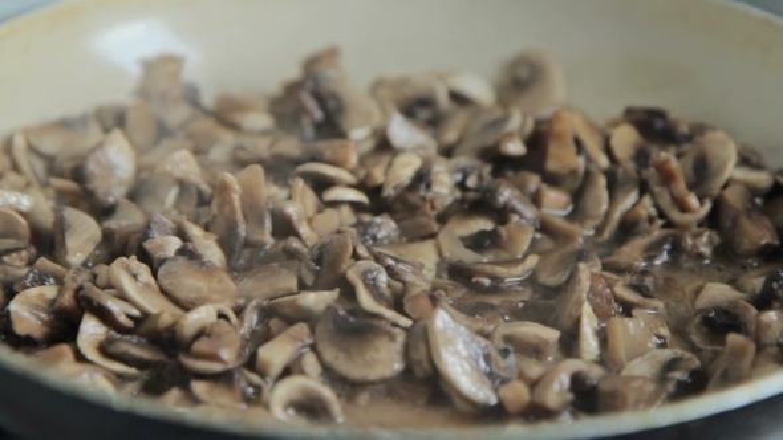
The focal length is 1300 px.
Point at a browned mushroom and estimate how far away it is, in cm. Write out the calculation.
Pixel: (358, 346)
Endpoints: (315, 329), (405, 363)
Size in pixels = sqrt((405 - 315)^2 + (363 - 329)^2) = 96 px
Actual size: about 2.9 cm
Depth = focal length * actual size / size in pixels = 1300 * 2.9 / 96 = 39.3 cm
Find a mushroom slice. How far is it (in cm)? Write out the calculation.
Pixel: (467, 361)
Endpoints: (427, 318), (497, 402)
Size in pixels = sqrt((497 - 427)^2 + (402 - 318)^2) = 109 px
Actual size: about 3.2 cm
Depth = focal length * actual size / size in pixels = 1300 * 3.2 / 109 = 38.2 cm
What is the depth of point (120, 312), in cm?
40.6
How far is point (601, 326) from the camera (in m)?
0.425
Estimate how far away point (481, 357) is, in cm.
39.3
